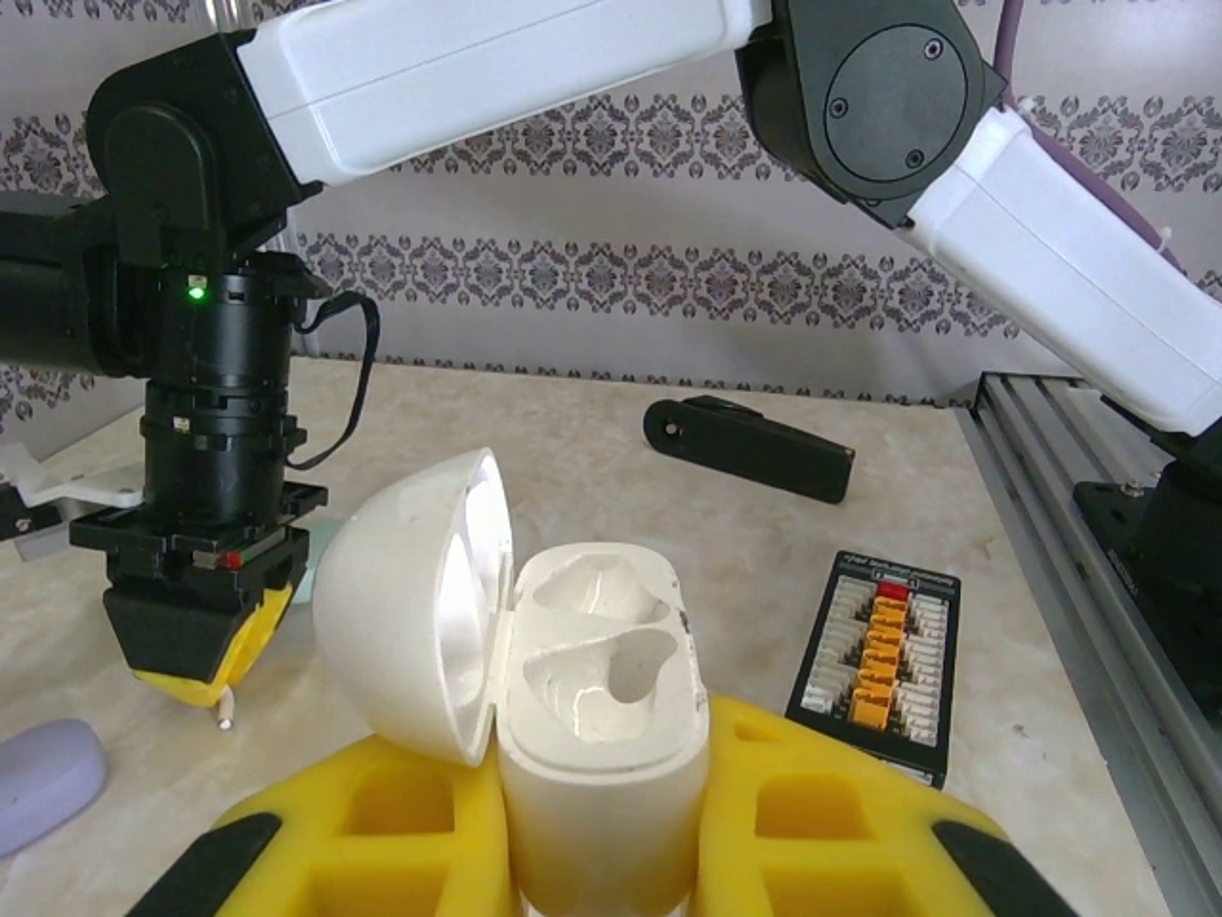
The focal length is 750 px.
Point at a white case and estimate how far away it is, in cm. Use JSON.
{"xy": [596, 736], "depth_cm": 7.1}
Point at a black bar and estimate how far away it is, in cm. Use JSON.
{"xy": [747, 444], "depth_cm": 54.1}
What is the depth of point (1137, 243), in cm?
31.9
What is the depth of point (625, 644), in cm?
7.8
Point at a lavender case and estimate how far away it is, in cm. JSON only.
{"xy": [39, 784], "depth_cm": 29.7}
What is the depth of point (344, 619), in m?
0.067
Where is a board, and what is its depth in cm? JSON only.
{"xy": [883, 660], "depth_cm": 35.3}
